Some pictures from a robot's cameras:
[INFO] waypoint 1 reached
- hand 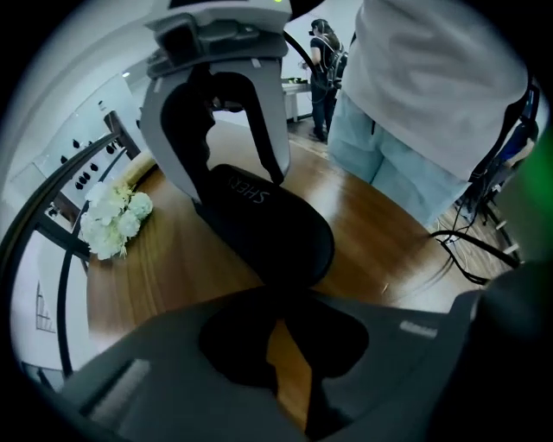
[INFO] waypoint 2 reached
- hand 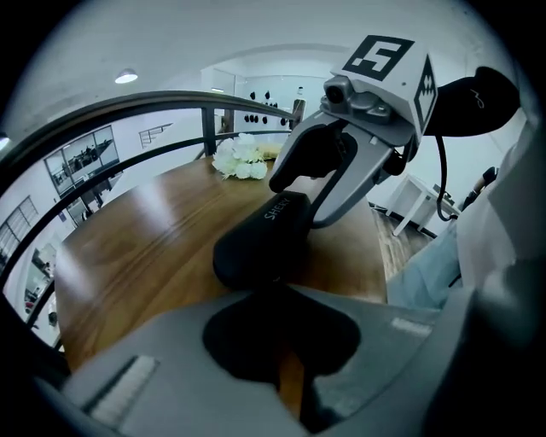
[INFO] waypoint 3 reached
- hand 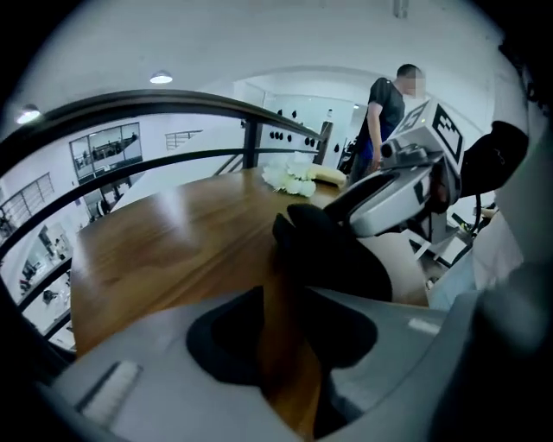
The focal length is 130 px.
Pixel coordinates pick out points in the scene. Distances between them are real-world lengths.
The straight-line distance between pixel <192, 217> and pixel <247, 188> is 17.1 centimeters.
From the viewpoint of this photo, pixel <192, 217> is 20.2 centimeters away.
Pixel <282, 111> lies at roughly 314.2 centimeters from the camera.
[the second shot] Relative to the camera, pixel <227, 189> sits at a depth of 27.1 centimeters.
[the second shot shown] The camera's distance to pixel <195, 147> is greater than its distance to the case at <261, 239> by 164.8 centimeters.
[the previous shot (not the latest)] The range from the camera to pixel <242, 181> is 31.0 centimeters.
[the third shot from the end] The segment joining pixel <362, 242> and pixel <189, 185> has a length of 16.4 centimeters.
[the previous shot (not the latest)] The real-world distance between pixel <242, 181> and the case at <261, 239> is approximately 23.7 centimeters.
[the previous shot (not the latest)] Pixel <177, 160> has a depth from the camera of 154.4 centimeters.
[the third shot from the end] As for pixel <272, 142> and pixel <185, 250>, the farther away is pixel <185, 250>.
